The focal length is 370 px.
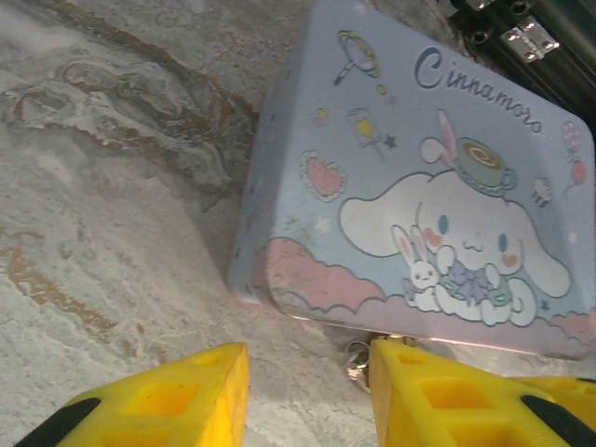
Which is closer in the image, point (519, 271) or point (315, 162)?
point (315, 162)

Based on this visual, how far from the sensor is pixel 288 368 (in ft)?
0.627

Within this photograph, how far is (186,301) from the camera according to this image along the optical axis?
177 millimetres

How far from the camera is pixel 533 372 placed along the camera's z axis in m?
0.260

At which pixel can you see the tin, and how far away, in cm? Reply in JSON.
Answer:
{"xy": [410, 186], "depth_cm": 14.6}

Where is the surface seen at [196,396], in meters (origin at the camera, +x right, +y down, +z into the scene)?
(-0.019, 0.031, 0.065)

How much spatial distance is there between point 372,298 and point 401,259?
2.0cm

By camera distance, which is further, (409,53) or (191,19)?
(191,19)

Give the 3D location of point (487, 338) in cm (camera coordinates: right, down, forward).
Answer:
(7.6, 4.7, 15.0)

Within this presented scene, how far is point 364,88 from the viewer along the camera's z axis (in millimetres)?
143

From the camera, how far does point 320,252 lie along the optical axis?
0.411ft

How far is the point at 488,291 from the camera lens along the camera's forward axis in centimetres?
15.5

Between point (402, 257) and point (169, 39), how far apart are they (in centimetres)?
16.5

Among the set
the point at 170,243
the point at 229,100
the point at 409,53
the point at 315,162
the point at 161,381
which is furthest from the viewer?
the point at 229,100

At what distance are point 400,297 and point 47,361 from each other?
0.148 metres

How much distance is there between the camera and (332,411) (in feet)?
0.647

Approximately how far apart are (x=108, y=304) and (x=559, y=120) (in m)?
0.241

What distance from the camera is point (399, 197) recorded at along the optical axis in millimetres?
143
